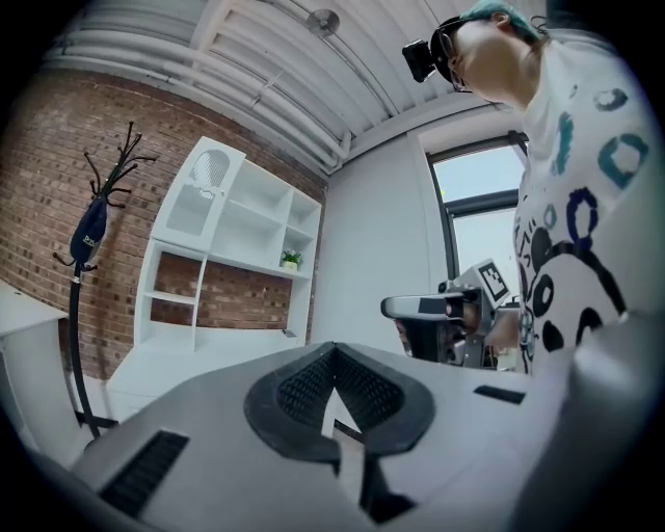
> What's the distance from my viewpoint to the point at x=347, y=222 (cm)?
about 148.2 cm
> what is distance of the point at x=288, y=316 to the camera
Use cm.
about 123.6 cm
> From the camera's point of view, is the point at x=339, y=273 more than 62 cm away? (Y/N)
Y
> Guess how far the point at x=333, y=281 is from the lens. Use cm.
about 142.7 cm
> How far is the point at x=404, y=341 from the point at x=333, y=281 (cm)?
about 121.4 cm
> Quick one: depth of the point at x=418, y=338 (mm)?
about 205 mm
